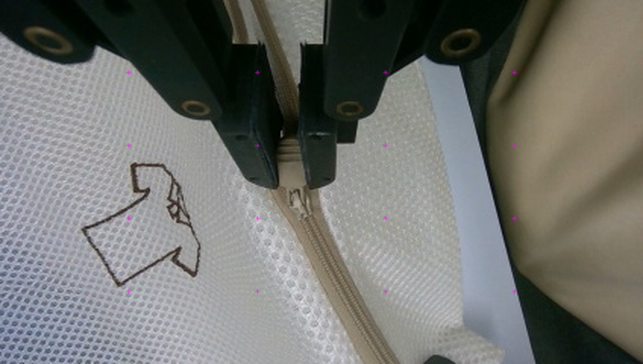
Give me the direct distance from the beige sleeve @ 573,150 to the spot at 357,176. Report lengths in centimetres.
18.1 centimetres.
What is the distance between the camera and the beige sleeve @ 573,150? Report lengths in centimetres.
20.9 centimetres.
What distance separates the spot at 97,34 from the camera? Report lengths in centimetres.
5.7 centimetres.
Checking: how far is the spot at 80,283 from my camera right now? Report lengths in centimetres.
17.0 centimetres.
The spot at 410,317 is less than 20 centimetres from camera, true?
Yes.
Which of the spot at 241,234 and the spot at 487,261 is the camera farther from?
The spot at 487,261.
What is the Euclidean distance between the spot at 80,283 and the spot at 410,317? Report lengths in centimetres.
16.6 centimetres.
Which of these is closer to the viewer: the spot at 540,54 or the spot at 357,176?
The spot at 357,176.
